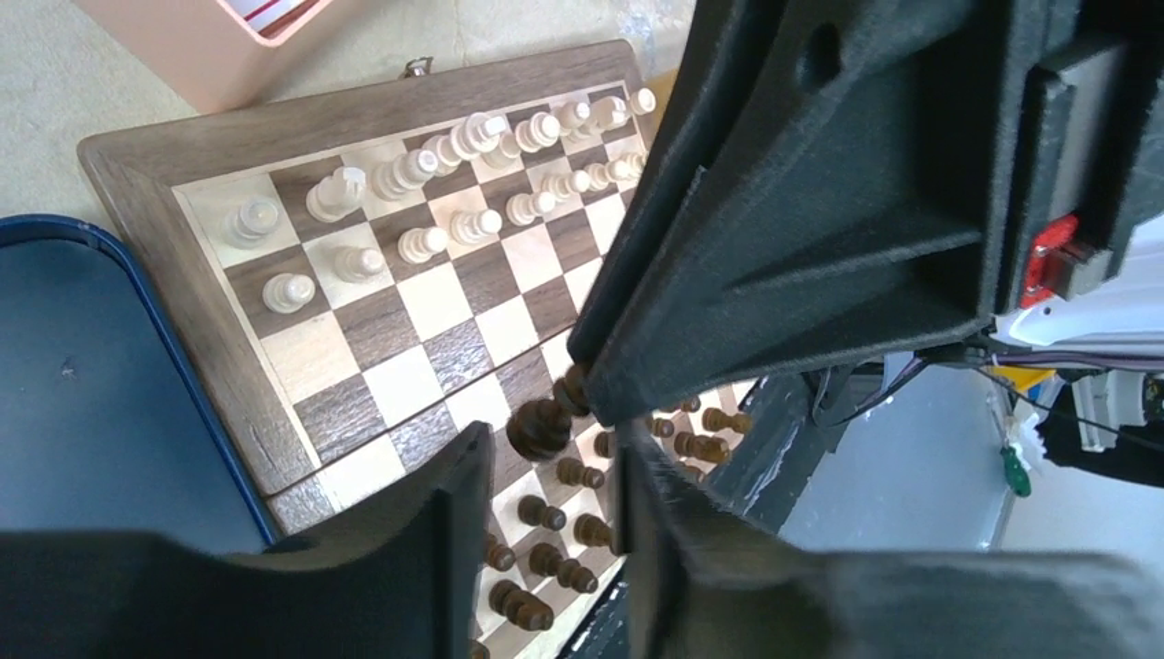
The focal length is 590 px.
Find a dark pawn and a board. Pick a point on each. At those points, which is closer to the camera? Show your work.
Dark pawn: at (540, 424), depth ≈ 13.8 cm
Board: at (349, 380), depth ≈ 25.3 cm
Comparison: 13.8 < 25.3
Answer: dark pawn
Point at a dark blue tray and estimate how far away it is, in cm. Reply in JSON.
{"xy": [118, 459], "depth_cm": 22.0}
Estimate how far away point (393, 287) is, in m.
0.266
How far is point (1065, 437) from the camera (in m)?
1.264
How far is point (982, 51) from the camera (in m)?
0.080
